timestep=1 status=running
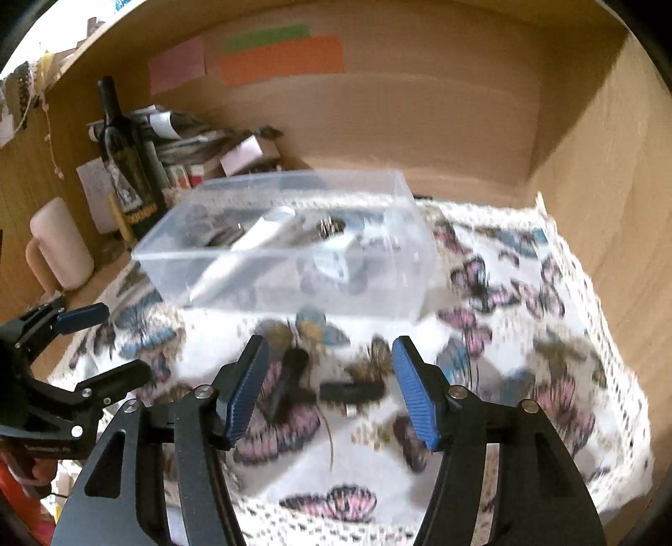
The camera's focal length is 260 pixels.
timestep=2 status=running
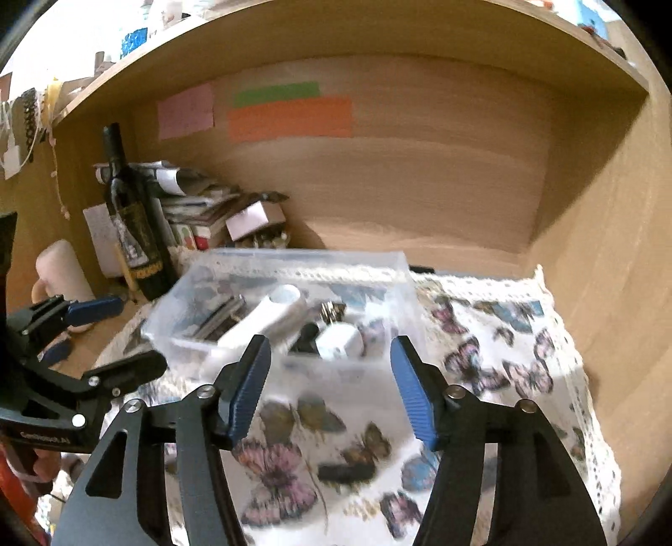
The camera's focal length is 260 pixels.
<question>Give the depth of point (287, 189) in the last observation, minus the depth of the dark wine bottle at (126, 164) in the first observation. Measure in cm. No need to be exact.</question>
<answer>15cm</answer>
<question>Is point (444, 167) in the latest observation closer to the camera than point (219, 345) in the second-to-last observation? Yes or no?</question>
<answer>no</answer>
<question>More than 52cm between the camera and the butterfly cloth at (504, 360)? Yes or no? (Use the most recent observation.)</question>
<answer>no</answer>
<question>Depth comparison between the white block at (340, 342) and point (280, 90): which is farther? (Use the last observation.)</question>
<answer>point (280, 90)</answer>
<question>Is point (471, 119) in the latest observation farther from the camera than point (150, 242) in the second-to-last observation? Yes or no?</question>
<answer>yes</answer>
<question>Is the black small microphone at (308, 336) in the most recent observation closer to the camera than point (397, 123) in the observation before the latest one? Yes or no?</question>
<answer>yes</answer>
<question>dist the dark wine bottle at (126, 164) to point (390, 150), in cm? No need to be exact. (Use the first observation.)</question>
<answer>approximately 40cm</answer>
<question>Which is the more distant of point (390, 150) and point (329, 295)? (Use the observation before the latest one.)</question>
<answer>point (390, 150)</answer>
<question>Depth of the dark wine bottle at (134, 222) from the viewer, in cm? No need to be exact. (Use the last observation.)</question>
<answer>approximately 29cm</answer>
